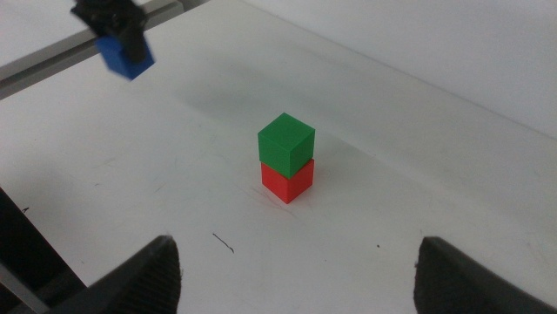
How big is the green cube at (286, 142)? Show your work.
Physical size ≈ 6.9 cm
Endpoints: (271, 168), (300, 121)
Size in pixels = sqrt((300 - 271)^2 + (168 - 121)^2) = 55 px
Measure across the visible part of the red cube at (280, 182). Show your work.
Physical size ≈ 6.7 cm
Endpoints: (263, 184), (312, 180)
Size in pixels = sqrt((312 - 263)^2 + (184 - 180)^2) = 49 px
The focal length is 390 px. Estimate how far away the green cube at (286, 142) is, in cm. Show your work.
Distance from the camera = focal length * physical size / size in pixels = 390 * 6.9 / 55 = 48.9 cm
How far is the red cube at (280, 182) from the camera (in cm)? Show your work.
Distance from the camera = focal length * physical size / size in pixels = 390 * 6.7 / 49 = 53.3 cm
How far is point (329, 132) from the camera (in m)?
0.610
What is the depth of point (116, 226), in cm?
50.3
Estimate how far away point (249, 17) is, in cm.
82.9
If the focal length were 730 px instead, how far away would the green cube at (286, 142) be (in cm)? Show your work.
Distance from the camera = focal length * physical size / size in pixels = 730 * 6.9 / 55 = 91.6 cm
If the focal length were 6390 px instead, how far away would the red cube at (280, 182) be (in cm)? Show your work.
Distance from the camera = focal length * physical size / size in pixels = 6390 * 6.7 / 49 = 873.7 cm
